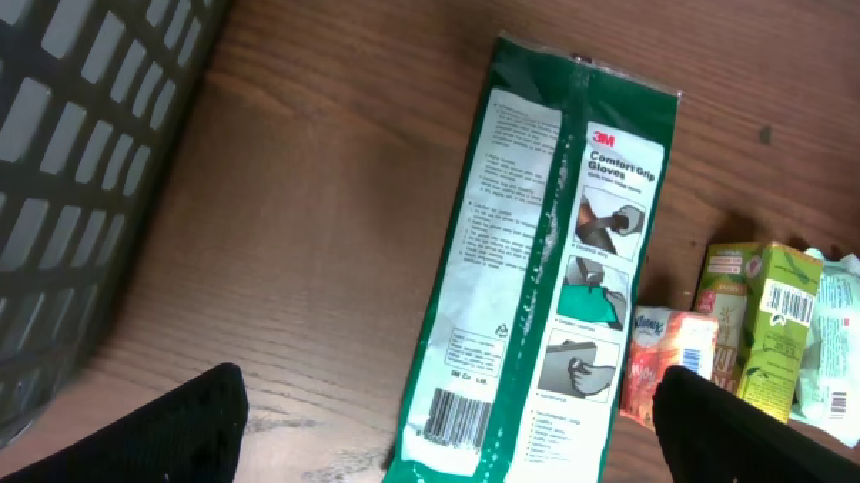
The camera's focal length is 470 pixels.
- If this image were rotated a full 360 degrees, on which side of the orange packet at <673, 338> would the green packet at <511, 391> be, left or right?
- left
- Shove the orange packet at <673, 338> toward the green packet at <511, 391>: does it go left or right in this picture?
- left
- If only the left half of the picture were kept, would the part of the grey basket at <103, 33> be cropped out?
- no
